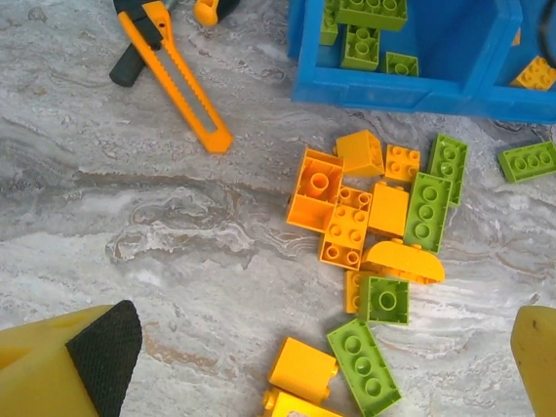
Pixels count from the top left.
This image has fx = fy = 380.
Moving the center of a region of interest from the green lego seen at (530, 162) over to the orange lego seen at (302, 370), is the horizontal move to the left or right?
Left
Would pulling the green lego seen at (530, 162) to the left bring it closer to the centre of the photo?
Yes
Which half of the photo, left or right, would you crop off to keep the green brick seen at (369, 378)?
Left
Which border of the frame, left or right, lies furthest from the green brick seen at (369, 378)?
Left
